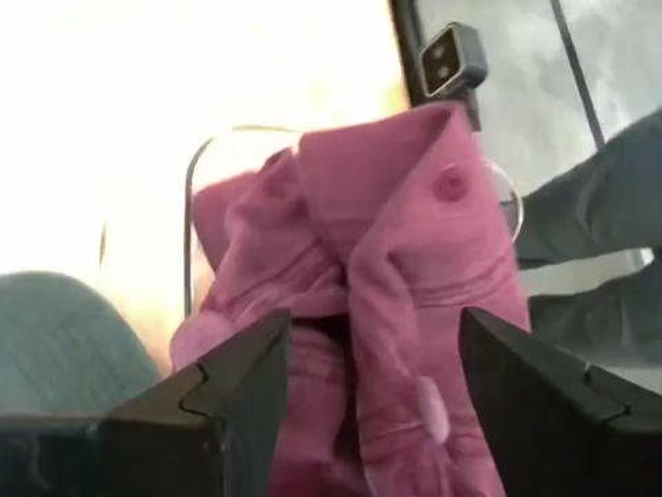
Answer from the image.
Checking: how far is the point at (x=173, y=163) from my camera right now? Use a full sentence. The camera sees the point at (x=173, y=163) at a depth of 28.4 cm.
Give me the depth of the point at (x=40, y=173). Use a full sentence. From the viewpoint of this photo, the point at (x=40, y=173) is 25.1 cm away.
Guess how far the point at (x=273, y=80) is from the lens. Use a full sentence. From the lens, the point at (x=273, y=80) is about 33.6 cm away.
Let me know the depth of the point at (x=37, y=370). Use a full sentence. The distance between the lens and the point at (x=37, y=370) is 19.2 cm.
How far away does the point at (x=164, y=102) sit from the point where this was shot? Use a full sentence. The z-distance from the camera to the point at (x=164, y=102) is 29.5 cm.
Using depth, how far is the point at (x=273, y=80) from the point at (x=15, y=211)? Use a full sentence. The segment joining the point at (x=273, y=80) and the point at (x=15, y=211) has a length of 19.1 cm.
Which is closer to the camera if you compare the point at (x=15, y=211) and the point at (x=226, y=42)? Use a full sentence. Between the point at (x=15, y=211) and the point at (x=226, y=42), the one more in the foreground is the point at (x=15, y=211).
Find the real distance, not the image one, between the point at (x=173, y=163) and the point at (x=164, y=102). Use a full sentence. The distance from the point at (x=173, y=163) to the point at (x=164, y=102) is 4.4 cm.
